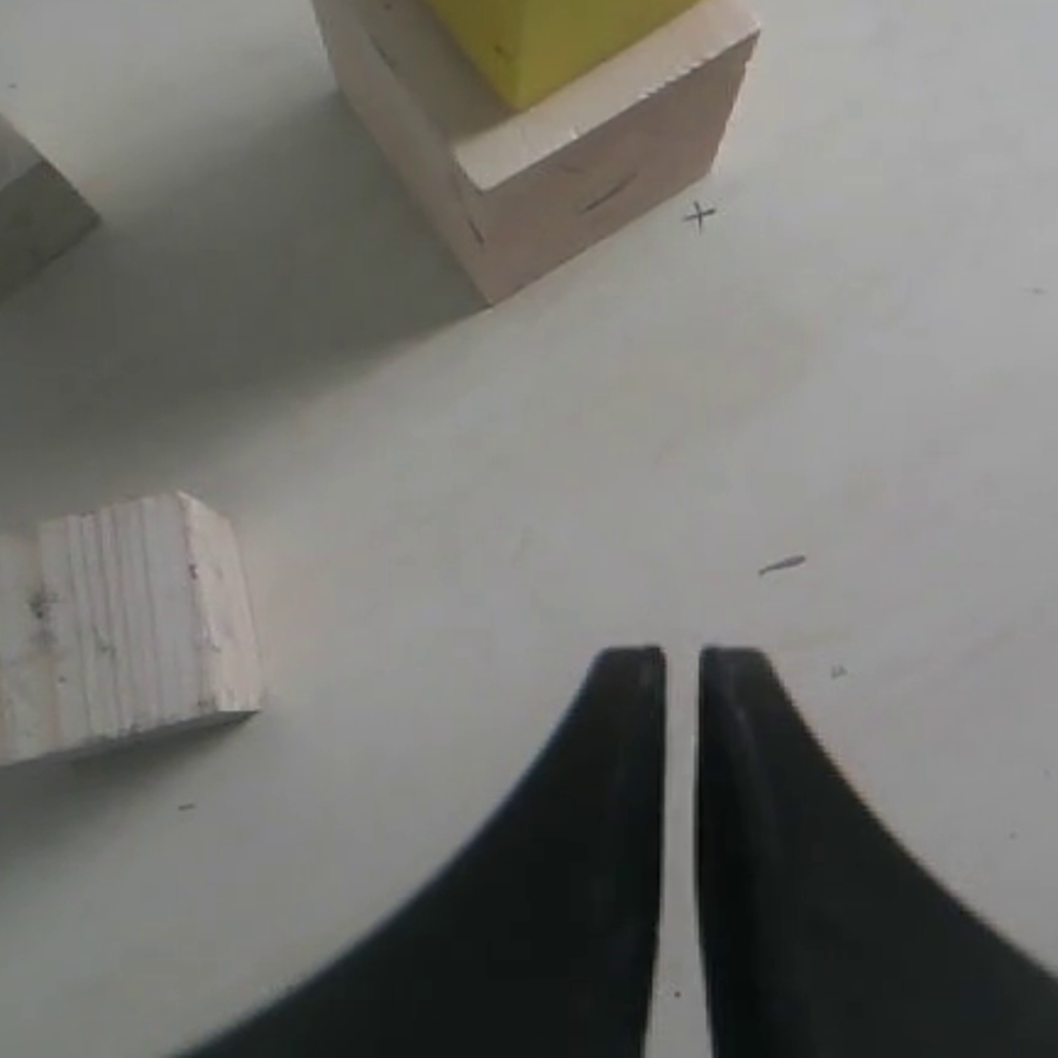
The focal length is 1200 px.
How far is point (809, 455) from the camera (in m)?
0.34
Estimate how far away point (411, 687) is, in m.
0.31
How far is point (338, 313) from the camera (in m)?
0.33
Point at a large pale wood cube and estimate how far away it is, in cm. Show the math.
Position in the image: (108, 619)
Endpoints: (81, 517), (129, 742)
Size in pixels = √((129 − 81)² + (742 − 517)²) = 230 px
True size ≈ 5.0 cm
Distance from the camera = focal length × true size / size in pixels = 1200 × 5.0 / 230 = 26.1 cm
